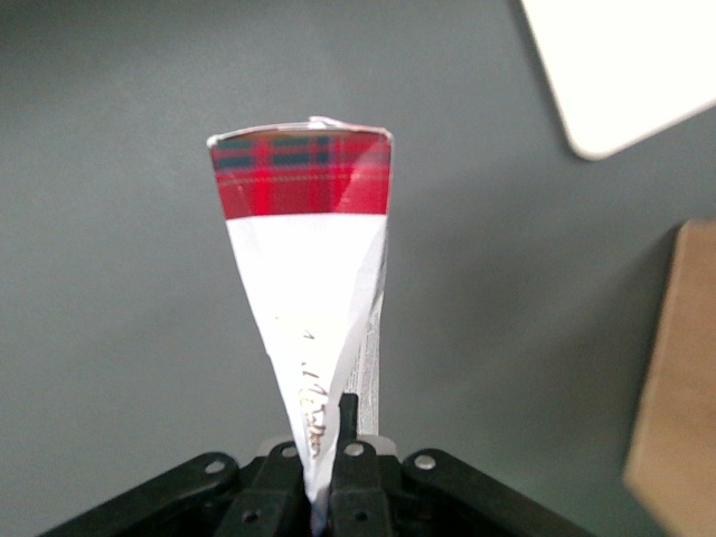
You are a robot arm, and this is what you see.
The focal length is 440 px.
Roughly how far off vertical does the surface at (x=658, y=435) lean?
7°
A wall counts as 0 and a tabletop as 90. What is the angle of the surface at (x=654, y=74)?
89°
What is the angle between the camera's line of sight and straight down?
14°
